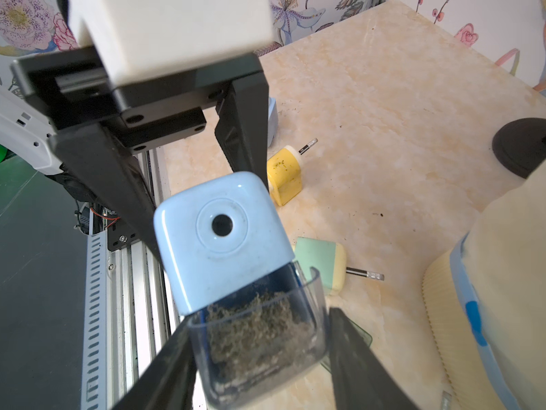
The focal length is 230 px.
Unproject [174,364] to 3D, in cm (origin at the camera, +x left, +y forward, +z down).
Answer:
(3.0, 6.8, 4.4)

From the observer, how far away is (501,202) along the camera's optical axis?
19.9cm

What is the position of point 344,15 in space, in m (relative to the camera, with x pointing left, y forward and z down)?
(-0.207, 0.656, -0.513)

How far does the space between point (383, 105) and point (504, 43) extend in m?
0.233

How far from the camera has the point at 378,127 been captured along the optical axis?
18.14 inches

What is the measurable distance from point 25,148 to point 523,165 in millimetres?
730

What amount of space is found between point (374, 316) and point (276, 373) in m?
0.296

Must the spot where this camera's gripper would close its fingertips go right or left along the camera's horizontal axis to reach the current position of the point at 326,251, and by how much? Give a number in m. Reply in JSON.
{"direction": "right", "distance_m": 0.071}

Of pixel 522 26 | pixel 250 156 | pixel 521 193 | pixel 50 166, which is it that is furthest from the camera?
pixel 522 26

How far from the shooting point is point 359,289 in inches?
13.50

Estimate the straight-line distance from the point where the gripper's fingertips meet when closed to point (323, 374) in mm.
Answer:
270

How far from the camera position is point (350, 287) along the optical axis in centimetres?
34.6

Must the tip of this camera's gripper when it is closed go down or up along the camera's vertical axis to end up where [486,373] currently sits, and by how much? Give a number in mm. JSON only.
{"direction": "down", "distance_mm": 88}

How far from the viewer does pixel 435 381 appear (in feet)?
0.958

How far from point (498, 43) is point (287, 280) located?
650 millimetres

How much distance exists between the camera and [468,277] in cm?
22.5

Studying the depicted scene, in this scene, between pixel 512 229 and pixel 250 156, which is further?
pixel 512 229

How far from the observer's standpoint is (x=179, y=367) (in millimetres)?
72

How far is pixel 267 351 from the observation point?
81 millimetres

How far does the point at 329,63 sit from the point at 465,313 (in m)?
0.539

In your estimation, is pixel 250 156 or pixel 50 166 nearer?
pixel 250 156

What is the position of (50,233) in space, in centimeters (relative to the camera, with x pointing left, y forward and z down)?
(47.0, 45.9, 5.6)

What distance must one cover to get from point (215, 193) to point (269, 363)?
60 mm

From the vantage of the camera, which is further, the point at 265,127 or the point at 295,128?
the point at 295,128

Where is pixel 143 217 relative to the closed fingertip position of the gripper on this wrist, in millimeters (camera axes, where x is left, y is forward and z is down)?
(52, 0, -42)

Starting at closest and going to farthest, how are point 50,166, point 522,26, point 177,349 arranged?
point 177,349, point 50,166, point 522,26

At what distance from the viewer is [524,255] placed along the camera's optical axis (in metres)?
0.169
